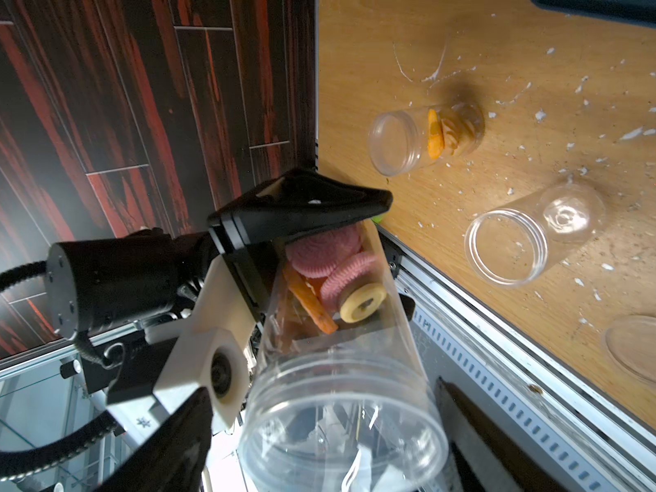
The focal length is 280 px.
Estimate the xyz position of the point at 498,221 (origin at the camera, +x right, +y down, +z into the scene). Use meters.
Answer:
(0.143, -0.019, 0.237)

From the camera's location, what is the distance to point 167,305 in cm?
19.6

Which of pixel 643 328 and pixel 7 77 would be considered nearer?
pixel 643 328

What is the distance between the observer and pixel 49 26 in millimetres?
423

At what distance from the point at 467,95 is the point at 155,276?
1.258 feet

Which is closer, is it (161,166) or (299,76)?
(161,166)

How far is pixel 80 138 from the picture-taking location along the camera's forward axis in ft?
1.66

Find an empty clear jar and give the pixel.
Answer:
(534,238)

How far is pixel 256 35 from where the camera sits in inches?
22.83

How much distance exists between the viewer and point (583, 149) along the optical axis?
267 mm

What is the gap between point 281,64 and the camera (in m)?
0.63

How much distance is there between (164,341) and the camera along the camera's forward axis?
0.394 ft

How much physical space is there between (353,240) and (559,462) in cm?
44.1

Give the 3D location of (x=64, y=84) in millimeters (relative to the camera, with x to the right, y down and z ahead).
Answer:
(-461, -262, 461)

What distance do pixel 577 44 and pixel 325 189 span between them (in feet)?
0.89

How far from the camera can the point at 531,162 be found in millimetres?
307

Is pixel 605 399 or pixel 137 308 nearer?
pixel 137 308

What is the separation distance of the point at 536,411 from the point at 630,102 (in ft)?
1.14
